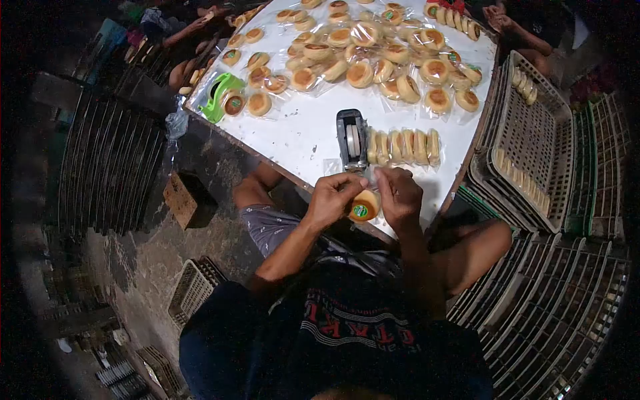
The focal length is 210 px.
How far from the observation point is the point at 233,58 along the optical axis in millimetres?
661

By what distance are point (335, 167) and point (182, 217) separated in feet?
2.47

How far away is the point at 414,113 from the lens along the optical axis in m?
0.55

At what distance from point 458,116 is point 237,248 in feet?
3.54

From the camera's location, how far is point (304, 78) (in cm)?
57.7

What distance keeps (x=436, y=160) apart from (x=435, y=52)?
15.17 inches

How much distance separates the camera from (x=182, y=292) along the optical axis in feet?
2.90

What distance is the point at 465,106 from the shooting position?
49.0 centimetres

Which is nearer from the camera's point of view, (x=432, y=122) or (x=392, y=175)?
(x=392, y=175)

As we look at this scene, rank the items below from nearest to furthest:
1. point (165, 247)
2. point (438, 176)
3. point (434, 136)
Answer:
1. point (434, 136)
2. point (438, 176)
3. point (165, 247)

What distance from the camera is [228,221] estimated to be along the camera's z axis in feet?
3.14

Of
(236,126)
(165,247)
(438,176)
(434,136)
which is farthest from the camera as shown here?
(165,247)

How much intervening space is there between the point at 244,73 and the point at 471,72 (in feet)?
2.73

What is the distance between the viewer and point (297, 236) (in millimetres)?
357

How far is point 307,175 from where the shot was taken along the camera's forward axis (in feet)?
2.00

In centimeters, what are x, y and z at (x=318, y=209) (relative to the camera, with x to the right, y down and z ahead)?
(-1.0, 1.3, 34.8)

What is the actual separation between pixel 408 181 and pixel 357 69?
43.2cm

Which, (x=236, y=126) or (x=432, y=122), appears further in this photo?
(x=236, y=126)

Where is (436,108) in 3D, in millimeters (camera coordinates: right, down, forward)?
(343, -284, 512)

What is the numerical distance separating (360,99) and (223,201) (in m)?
0.82

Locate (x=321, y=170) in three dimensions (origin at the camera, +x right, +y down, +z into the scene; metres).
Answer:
(-0.007, -0.090, 0.600)

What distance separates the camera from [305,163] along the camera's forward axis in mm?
610

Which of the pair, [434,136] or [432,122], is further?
[432,122]
